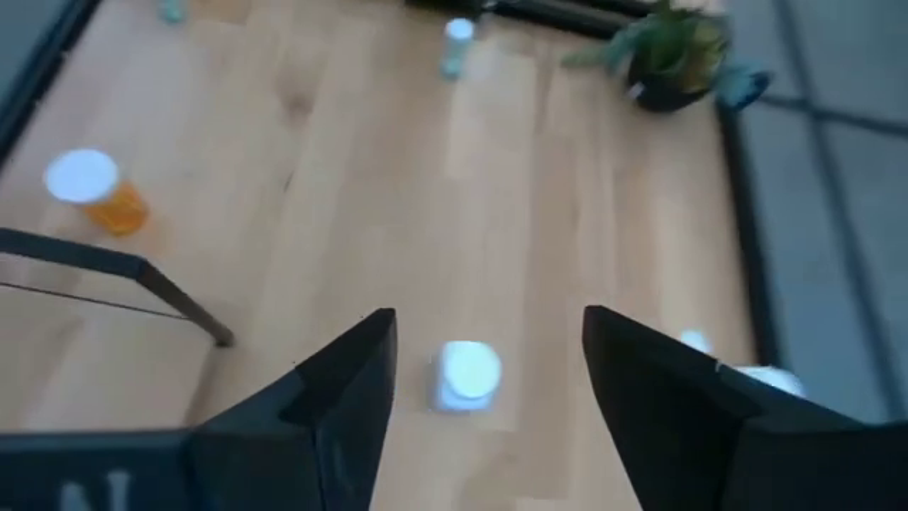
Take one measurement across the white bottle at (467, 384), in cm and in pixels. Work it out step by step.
Real size ≈ 5.0 cm
Edges: (467, 341), (467, 410)
Size in the image = 410 - 341 = 69 px
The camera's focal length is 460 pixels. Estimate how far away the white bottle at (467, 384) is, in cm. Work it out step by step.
Distance = focal length × real size / size in the image = 460 × 5.0 / 69 = 33.3 cm
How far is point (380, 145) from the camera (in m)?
0.474
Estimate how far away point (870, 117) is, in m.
1.972
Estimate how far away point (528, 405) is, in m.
0.403
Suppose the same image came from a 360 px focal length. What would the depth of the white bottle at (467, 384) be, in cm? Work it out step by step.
Distance = focal length × real size / size in the image = 360 × 5.0 / 69 = 26.1 cm
